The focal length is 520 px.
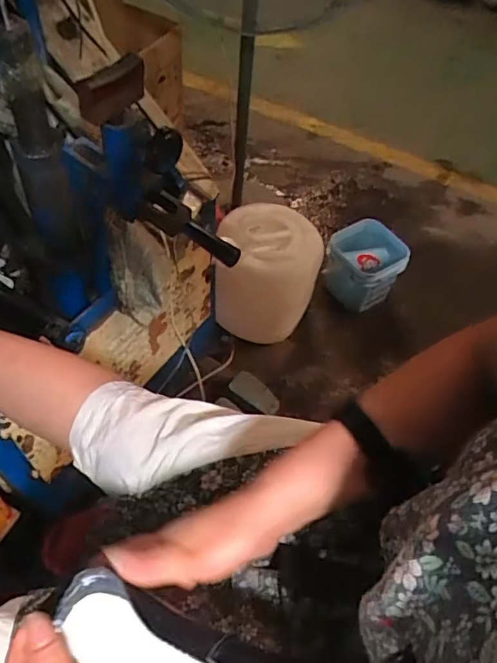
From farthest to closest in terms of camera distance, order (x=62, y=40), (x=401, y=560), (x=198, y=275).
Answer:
(x=198, y=275) → (x=62, y=40) → (x=401, y=560)

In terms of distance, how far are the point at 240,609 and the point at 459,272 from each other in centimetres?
164.7

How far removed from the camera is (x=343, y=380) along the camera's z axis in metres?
1.592

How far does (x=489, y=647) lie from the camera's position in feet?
0.717

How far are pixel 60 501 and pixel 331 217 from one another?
1.476 m

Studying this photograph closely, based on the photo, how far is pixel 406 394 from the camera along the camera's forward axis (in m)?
0.408

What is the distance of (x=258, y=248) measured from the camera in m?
1.433

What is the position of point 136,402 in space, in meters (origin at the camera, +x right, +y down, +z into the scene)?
(-0.127, 0.080, 0.585)

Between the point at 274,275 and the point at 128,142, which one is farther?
the point at 274,275

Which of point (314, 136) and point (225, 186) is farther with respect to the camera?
point (314, 136)

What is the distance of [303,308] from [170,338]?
1.615 ft

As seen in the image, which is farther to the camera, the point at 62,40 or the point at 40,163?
the point at 62,40

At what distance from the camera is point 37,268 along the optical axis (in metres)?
0.962

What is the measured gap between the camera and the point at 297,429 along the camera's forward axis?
0.573 meters

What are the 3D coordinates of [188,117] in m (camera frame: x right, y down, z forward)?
(-0.263, -0.945, 2.286)

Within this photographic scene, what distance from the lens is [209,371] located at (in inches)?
58.10

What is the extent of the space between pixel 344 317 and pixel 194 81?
53.18 inches

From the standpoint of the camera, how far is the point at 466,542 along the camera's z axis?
9.64 inches

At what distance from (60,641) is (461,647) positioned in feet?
0.753

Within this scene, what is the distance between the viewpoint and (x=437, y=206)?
2.122 meters

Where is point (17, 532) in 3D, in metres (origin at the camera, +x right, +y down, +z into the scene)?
(-0.516, 0.449, 1.157)

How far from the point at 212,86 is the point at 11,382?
2146 millimetres

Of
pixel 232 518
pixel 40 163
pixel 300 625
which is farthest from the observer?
pixel 40 163
